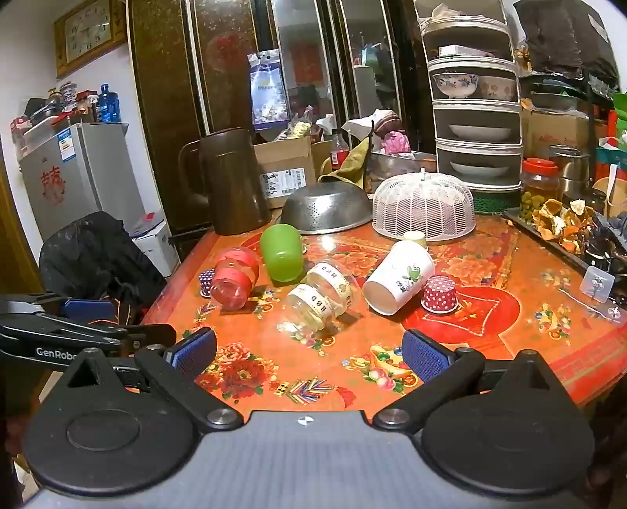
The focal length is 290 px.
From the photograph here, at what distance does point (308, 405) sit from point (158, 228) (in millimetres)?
1297

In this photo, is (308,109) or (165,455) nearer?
(165,455)

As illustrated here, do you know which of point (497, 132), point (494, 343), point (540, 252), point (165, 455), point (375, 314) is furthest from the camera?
point (497, 132)

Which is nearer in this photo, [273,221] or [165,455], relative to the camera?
[165,455]

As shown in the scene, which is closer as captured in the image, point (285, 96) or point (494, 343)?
point (494, 343)

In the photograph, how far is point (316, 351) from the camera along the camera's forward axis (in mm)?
311

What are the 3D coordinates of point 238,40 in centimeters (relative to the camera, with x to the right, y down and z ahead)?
(-30.2, -93.9, 95.9)

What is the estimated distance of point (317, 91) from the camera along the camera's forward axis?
43.37 inches

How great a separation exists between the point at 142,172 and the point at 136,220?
330 mm

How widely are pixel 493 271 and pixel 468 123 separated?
1.213 feet

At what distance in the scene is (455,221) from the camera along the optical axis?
1.540ft

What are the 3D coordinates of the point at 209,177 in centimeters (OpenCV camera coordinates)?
(-23.9, -19.9, 65.1)

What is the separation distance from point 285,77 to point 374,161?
0.615 m

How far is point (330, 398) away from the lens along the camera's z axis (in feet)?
0.824

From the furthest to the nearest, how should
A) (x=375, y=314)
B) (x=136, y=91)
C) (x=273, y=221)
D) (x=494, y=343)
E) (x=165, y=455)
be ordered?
(x=136, y=91) → (x=273, y=221) → (x=375, y=314) → (x=494, y=343) → (x=165, y=455)

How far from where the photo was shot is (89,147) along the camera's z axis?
106.1cm

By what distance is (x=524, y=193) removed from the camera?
0.463 m

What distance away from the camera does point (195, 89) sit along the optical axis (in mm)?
1035

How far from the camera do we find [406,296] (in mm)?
319

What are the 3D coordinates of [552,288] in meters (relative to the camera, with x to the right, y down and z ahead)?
(0.348, 0.039, 0.309)

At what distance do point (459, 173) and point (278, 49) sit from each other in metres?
0.917

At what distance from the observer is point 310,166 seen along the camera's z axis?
0.785 meters

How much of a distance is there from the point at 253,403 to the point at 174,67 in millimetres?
1328
